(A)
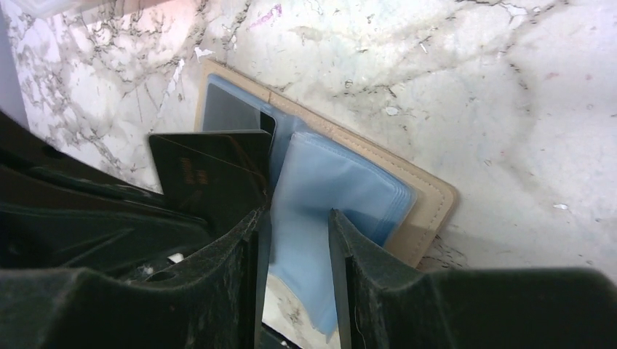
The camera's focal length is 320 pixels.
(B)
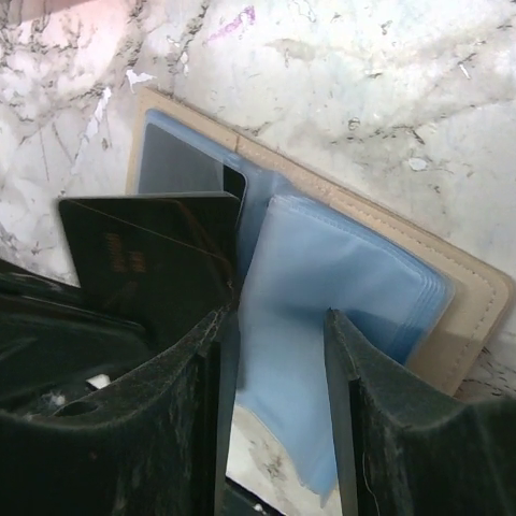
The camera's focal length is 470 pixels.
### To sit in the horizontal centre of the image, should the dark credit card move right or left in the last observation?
right

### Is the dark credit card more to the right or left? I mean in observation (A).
left

